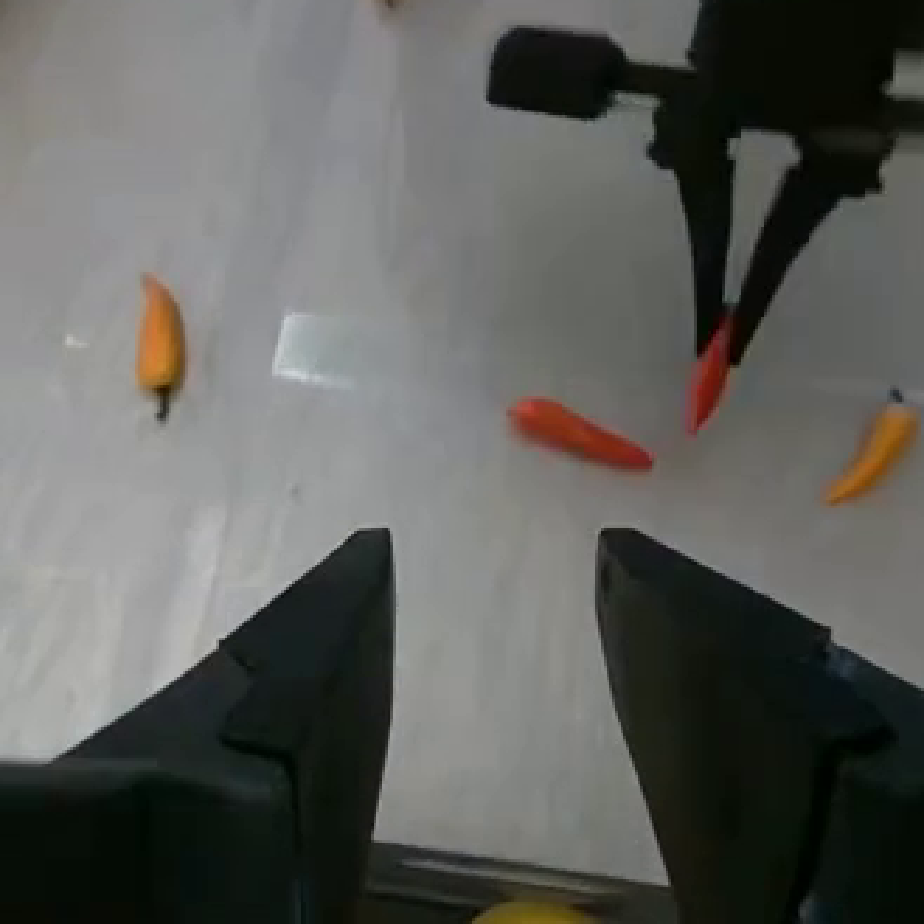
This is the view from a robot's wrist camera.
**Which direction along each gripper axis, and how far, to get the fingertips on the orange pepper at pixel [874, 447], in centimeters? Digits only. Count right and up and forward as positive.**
16.8, -7.1, 23.0

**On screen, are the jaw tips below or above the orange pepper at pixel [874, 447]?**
below

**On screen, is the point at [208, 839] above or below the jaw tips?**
below

